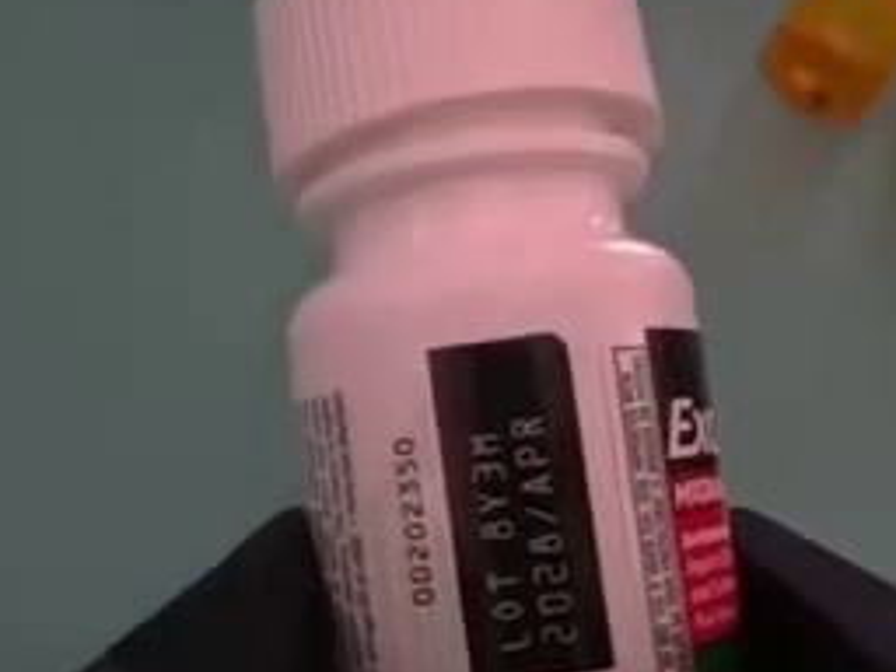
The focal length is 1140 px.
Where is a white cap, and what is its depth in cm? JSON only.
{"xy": [449, 1], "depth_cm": 9.0}
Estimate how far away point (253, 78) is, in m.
0.293
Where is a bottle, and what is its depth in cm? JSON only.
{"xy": [495, 341], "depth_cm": 8.6}
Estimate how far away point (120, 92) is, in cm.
27.9
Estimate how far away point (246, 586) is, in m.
0.087
